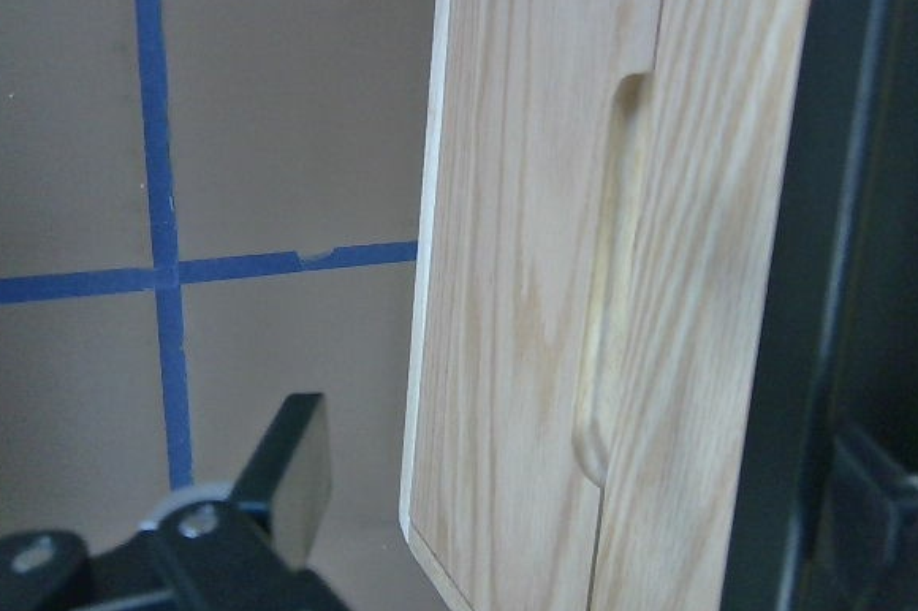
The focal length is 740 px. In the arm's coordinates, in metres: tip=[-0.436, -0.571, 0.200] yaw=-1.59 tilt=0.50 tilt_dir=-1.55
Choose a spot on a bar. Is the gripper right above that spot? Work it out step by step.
Bar: at (861, 250)
Going straight down, the gripper lands at: (318, 248)
Offset right in the picture ≈ 0.028 m
Offset up in the picture ≈ 0.042 m
Picture right, in the arm's axes = (cos(yaw), sin(yaw)) = (cos(-1.59), sin(-1.59)) = (-0.019, -1.000)
Picture up, in the arm's axes = (-sin(yaw), cos(yaw)) = (1.000, -0.019)
Move = offset right · picture right + offset up · picture up = 0.028 · (-0.019, -1.000) + 0.042 · (1.000, -0.019) = (0.041, -0.029) m
Target = tip + move = (-0.436, -0.571) + (0.041, -0.029) = (-0.395, -0.600) m
Distance to move = √(0.041² + (-0.029)²) = 0.050 m
Lined up (within 0.02 m)? 0.050 ≥ 0.02, so no
